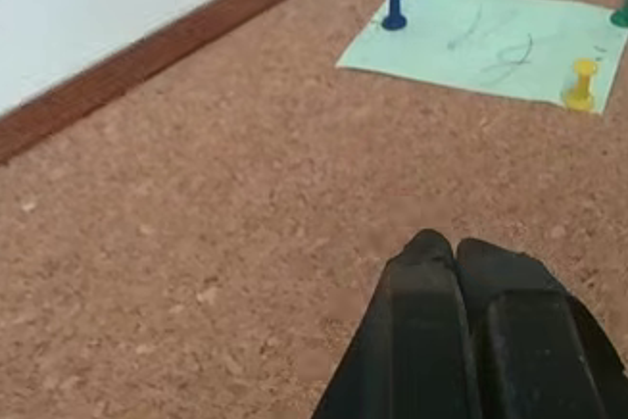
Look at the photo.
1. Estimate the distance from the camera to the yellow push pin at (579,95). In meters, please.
0.19 m.
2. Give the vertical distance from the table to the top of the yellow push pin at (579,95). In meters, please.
0.02 m.
